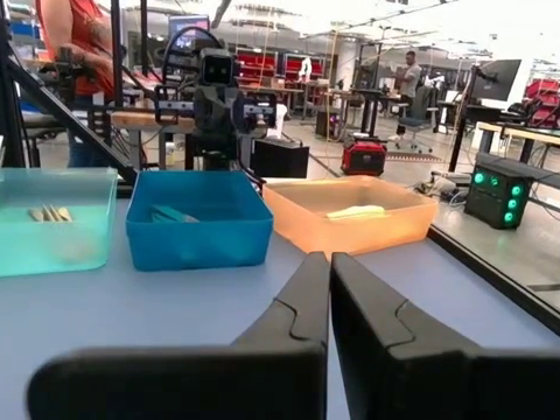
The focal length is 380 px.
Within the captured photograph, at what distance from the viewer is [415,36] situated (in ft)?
16.074

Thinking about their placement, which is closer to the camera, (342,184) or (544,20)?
(342,184)

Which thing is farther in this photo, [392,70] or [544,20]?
[392,70]

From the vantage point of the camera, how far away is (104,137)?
6.742ft

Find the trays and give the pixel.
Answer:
(200, 216)

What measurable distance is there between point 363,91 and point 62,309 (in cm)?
523.0

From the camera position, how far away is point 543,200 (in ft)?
11.615

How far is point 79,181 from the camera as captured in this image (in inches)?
25.95

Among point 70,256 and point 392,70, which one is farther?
point 392,70

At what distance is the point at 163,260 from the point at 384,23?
5.331 m

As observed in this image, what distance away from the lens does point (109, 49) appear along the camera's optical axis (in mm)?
2122

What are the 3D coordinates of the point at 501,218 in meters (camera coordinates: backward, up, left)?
(-3.186, -0.075, -1.899)

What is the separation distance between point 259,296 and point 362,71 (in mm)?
5172

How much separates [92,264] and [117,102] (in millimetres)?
1840

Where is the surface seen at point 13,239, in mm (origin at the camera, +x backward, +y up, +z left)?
(-419, -32, 290)

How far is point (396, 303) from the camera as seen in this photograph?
0.237ft

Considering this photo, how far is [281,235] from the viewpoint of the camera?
615mm

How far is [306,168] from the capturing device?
3.026 meters
